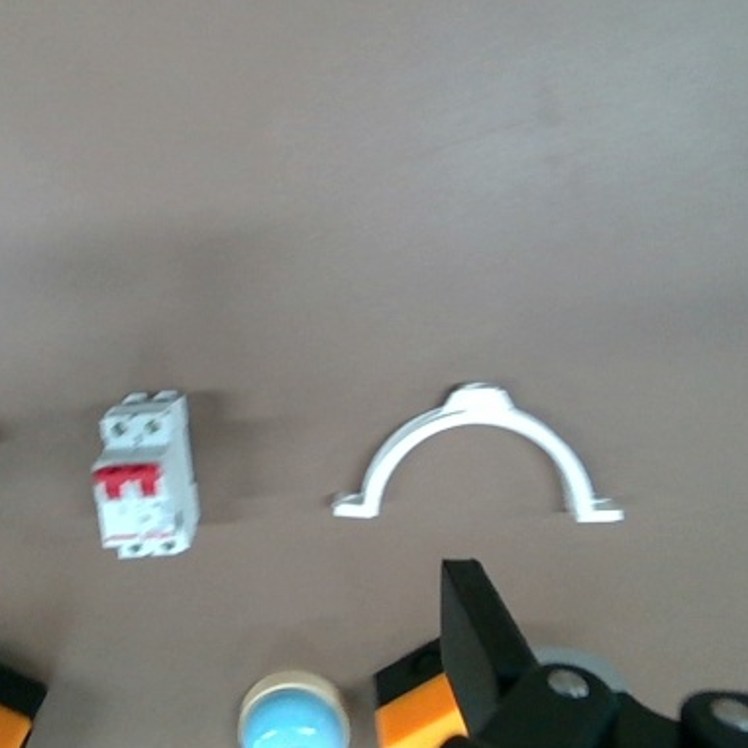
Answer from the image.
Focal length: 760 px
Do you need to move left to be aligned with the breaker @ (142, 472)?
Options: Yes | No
Yes

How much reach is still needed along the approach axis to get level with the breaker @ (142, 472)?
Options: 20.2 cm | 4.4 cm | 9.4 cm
20.2 cm

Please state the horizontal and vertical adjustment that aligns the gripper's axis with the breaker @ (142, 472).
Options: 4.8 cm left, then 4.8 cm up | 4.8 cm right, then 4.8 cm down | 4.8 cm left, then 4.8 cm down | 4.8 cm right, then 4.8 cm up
4.8 cm left, then 4.8 cm down

